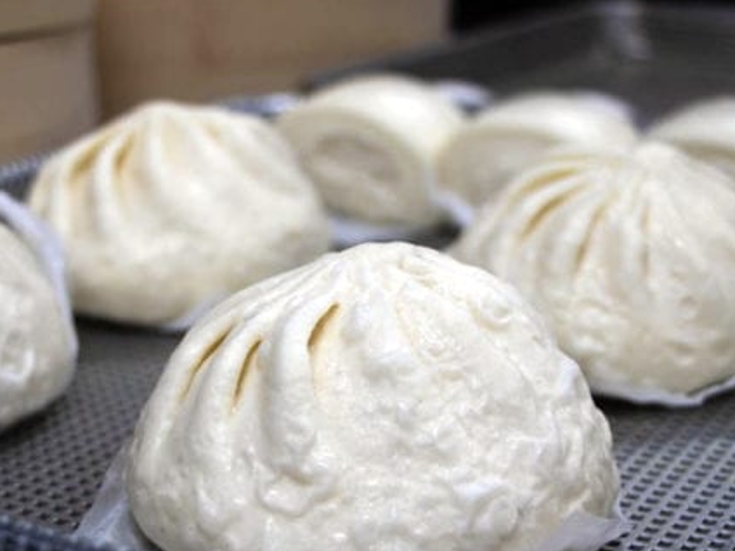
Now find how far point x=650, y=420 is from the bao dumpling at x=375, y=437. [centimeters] about 11.2 centimeters
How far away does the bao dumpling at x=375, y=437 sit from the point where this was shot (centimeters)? about 39.2 centimeters
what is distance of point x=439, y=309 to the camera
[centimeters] about 40.8 centimeters
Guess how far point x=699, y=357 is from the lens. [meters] about 0.486 meters
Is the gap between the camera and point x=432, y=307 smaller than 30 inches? yep
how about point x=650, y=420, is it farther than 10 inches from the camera yep
